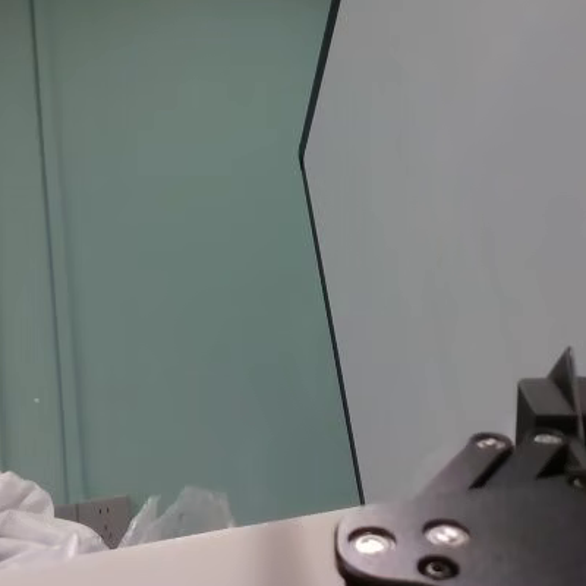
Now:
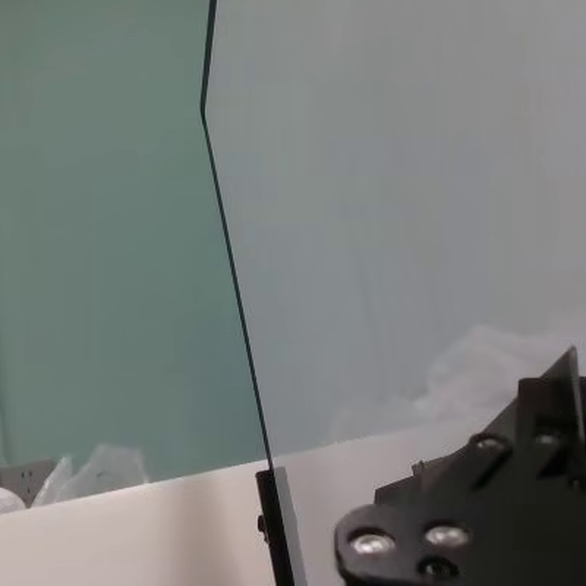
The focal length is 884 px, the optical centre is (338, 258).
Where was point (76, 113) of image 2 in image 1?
[160, 152]
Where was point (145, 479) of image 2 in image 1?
[230, 523]
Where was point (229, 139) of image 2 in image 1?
[332, 183]
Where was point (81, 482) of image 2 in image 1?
[165, 523]
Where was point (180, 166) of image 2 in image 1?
[259, 205]
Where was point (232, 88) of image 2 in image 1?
[340, 133]
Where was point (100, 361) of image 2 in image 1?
[177, 398]
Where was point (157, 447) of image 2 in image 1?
[232, 487]
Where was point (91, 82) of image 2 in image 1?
[175, 122]
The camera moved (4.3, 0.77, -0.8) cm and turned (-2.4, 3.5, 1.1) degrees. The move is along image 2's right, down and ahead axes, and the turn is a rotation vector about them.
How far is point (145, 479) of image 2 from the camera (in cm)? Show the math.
In image 1: (230, 523)
Lens distortion: small
Without the rotation = (230, 523) rotated by (2.4, -3.5, -1.1) degrees = (181, 488)
Parallax in x = 181 - 145 = 36 px
Pixels from centre = 181 - 338 = -157 px
Depth = (focal length * move right - pixels from centre * move ahead) / parallax = (884 * 4.3 - (-157) * (-0.8)) / 36 = (3801.2 - 125.6) / 36 = 3675.6 / 36 = 102.1 cm
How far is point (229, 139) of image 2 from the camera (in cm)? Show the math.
In image 1: (332, 183)
Lens distortion: small
Without the rotation = (332, 183) rotated by (2.4, -3.5, -1.1) degrees = (276, 146)
Parallax in x = 276 - 229 = 47 px
Pixels from centre = 276 - 338 = -62 px
Depth = (focal length * move right - pixels from centre * move ahead) / parallax = (884 * 4.3 - (-62) * (-0.8)) / 47 = (3801.2 - 49.6) / 47 = 3751.6 / 47 = 79.8 cm
